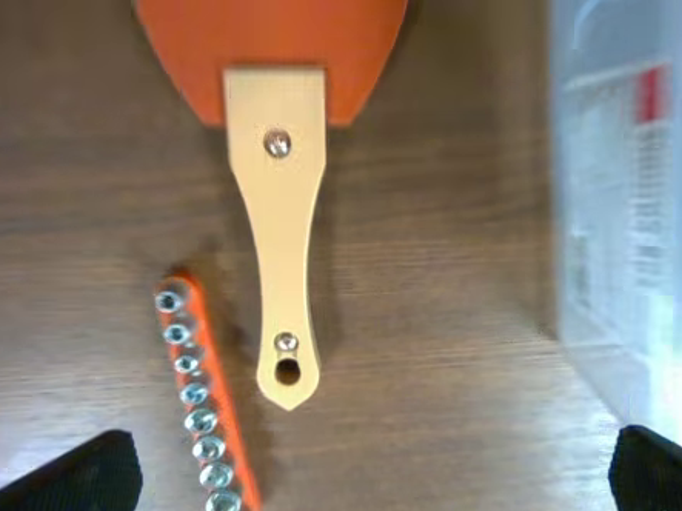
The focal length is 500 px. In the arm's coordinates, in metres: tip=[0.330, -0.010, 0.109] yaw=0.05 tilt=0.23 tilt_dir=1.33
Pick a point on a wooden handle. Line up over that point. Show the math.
Wooden handle: pixel (276, 97)
Spot straight below the gripper: (358, 292)
Gap right in the picture ≈ -0.028 m
Gap up in the picture ≈ 0.075 m
Picture right, in the arm's axes = (cos(yaw), sin(yaw)) = (cos(0.05), sin(0.05)) = (0.999, 0.050)
Picture up, in the arm's axes = (-sin(yaw), cos(yaw)) = (-0.050, 0.999)
Move = gap right × picture right + gap up × picture up = -0.028 × (0.999, 0.050) + 0.075 × (-0.050, 0.999) = (-0.032, 0.074) m
Target = tip + move = (0.330, -0.010) + (-0.032, 0.074) = (0.298, 0.064) m
Length of the move = √((-0.032)² + 0.074²) = 0.081 m
Lined up to begin with (within 0.02 m)? 0.081 ≥ 0.02, so no
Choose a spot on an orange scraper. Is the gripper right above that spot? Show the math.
Orange scraper: pixel (273, 62)
Spot straight below the gripper: (358, 292)
Gap right in the picture ≈ -0.030 m
Gap up in the picture ≈ 0.087 m
Picture right, in the arm's axes = (cos(yaw), sin(yaw)) = (cos(0.05), sin(0.05)) = (0.999, 0.050)
Picture up, in the arm's axes = (-sin(yaw), cos(yaw)) = (-0.050, 0.999)
Move = gap right × picture right + gap up × picture up = -0.030 × (0.999, 0.050) + 0.087 × (-0.050, 0.999) = (-0.034, 0.085) m
Target = tip + move = (0.330, -0.010) + (-0.034, 0.085) = (0.296, 0.075) m
Length of the move = √((-0.034)² + 0.085²) = 0.092 m
Lined up (within 0.02 m)? 0.092 ≥ 0.02, so no
